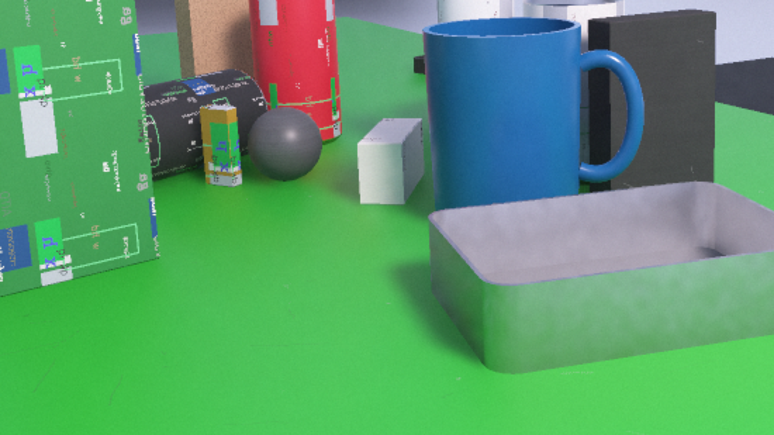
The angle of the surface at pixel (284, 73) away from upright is 0 degrees.
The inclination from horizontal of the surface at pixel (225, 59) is 90 degrees.
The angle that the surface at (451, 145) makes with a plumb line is 2 degrees.
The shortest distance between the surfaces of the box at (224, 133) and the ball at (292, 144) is 0.6cm.
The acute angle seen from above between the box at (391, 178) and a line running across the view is 78 degrees.
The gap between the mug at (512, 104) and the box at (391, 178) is 2.7cm.
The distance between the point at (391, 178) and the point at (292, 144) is 8.4cm.
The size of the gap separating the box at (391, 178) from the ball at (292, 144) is 4.0cm.
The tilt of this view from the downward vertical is 73 degrees.
